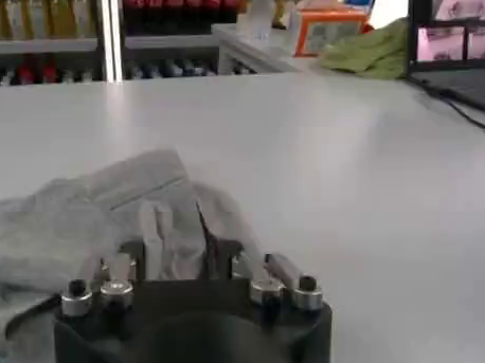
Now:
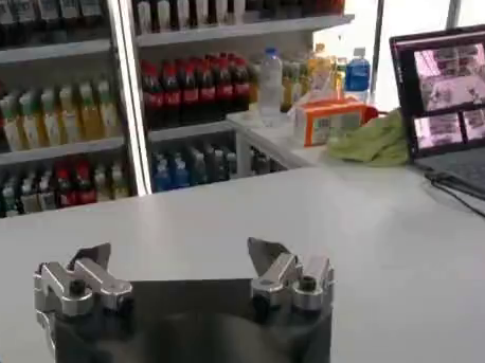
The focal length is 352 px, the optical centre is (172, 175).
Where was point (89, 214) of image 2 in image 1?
[48, 92]
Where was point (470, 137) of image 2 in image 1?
[470, 57]
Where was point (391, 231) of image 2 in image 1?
[383, 131]
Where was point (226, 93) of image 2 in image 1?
[213, 2]
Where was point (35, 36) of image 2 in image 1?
out of view
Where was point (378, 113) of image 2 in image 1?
[375, 32]
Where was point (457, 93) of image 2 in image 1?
[468, 5]
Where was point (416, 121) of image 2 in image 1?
[420, 31]
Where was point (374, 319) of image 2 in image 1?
[363, 202]
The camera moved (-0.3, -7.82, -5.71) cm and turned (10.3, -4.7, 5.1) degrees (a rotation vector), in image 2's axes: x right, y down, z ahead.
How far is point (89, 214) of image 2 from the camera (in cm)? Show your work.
In image 1: (48, 92)
Lens distortion: small
With the camera's turn undone = (48, 92) rotated by (-10.3, 4.7, -5.1) degrees = (78, 167)
Shift in y = 167 - 214 = -47 px
Pixels from centre = 167 - 175 = -8 px
Depth = (focal length * move down - pixels from centre * move ahead) / shift = (352 * (-7.82) - (-8) * (-5.71)) / (-47) = (-2752.64 - 45.68) / (-47) = -2798.32 / (-47) = 59.5 cm
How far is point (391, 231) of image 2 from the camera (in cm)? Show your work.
In image 1: (383, 131)
Lens distortion: small
With the camera's turn undone = (383, 131) rotated by (-10.3, 4.7, -5.1) degrees = (419, 173)
Shift in y = 173 - 231 = -58 px
Pixels from centre = 173 - 175 = -2 px
Depth = (focal length * move down - pixels from centre * move ahead) / shift = (352 * (-7.82) - (-2) * (-5.71)) / (-58) = (-2752.64 - 11.42) / (-58) = -2764.06 / (-58) = 47.7 cm
